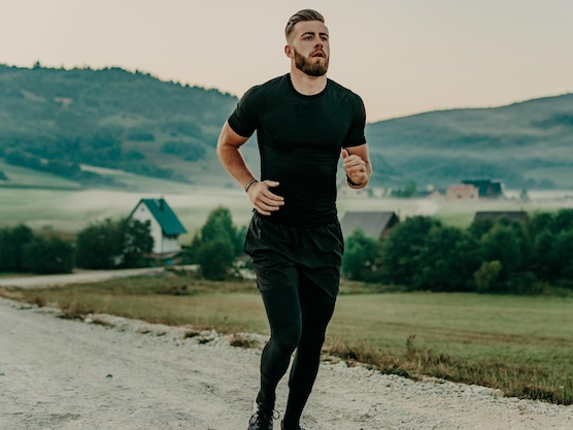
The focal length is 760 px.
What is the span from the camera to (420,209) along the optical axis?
63.7 meters

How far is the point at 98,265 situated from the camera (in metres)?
46.8

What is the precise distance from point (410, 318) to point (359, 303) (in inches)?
276

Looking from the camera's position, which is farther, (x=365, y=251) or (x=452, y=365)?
(x=365, y=251)

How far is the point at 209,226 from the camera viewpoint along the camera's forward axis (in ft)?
182

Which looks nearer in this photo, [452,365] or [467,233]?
[452,365]

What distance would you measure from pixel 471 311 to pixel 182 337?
1262 inches

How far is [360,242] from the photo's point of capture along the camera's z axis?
194ft

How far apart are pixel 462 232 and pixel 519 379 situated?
5051 centimetres

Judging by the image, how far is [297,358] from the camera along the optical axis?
18.1 ft

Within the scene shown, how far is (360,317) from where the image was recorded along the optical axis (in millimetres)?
34531

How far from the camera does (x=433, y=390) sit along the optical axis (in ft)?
26.0

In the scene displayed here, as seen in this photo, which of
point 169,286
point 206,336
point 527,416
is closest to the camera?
point 527,416

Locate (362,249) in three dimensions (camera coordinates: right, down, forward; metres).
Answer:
(5.77, 2.59, 57.91)

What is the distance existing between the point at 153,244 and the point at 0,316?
32.9 metres

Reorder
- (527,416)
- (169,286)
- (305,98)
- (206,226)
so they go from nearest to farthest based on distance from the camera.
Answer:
1. (305,98)
2. (527,416)
3. (169,286)
4. (206,226)

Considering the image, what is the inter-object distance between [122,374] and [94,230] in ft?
135

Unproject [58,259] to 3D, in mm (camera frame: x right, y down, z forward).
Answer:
(-13548, 2629, 45125)

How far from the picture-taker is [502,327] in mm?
33219

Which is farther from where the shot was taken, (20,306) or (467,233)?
(467,233)

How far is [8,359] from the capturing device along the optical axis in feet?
32.8

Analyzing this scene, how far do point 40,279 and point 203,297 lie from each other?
9419 mm

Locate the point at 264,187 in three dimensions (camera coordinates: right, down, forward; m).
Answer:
(-0.15, -0.18, 5.02)
